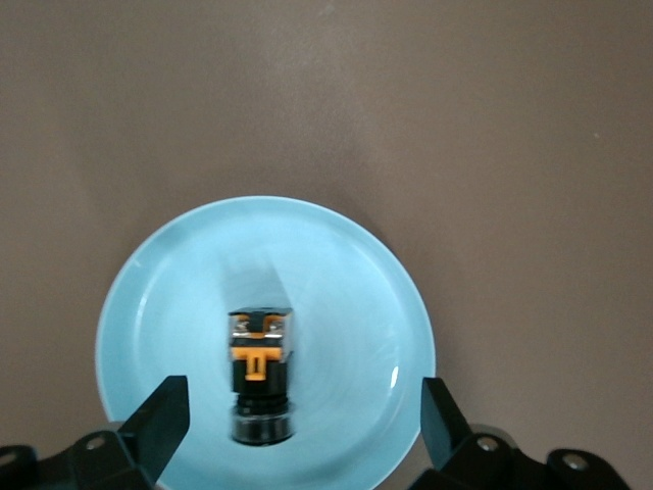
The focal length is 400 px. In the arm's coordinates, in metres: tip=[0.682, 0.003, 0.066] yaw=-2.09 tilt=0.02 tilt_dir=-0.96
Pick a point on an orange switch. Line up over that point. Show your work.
Orange switch: at (262, 376)
Where the gripper would land: (311, 348)
Gap right in the picture ≈ -0.024 m
Gap up in the picture ≈ -0.004 m
Picture right, in the arm's axes = (cos(yaw), sin(yaw)) = (cos(-2.09), sin(-2.09)) = (-0.496, -0.868)
Picture up, in the arm's axes = (-sin(yaw), cos(yaw)) = (0.868, -0.496)
Move = gap right × picture right + gap up × picture up = -0.024 × (-0.496, -0.868) + (-0.004) × (0.868, -0.496) = (0.008, 0.023) m
New position = tip + move = (0.682, 0.003) + (0.008, 0.023) = (0.690, 0.026) m
Distance to move = √(0.008² + 0.023²) = 0.024 m
Already lined up (within 0.02 m)? 0.024 ≥ 0.02, so no
